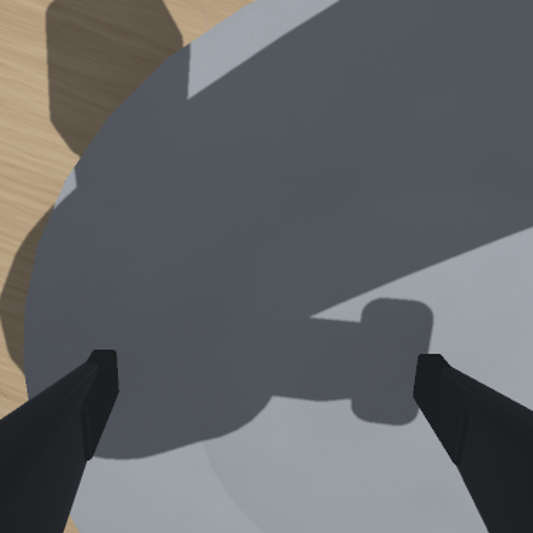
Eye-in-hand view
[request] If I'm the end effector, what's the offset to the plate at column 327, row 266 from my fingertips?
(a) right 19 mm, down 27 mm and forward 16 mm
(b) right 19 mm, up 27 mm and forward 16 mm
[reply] b
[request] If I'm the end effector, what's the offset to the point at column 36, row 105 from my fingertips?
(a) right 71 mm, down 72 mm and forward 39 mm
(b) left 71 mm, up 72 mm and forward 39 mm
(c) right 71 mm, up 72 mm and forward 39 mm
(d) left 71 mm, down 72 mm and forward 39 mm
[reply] b
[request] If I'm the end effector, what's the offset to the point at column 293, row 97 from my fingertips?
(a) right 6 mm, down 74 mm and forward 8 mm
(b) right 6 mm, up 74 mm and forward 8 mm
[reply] b
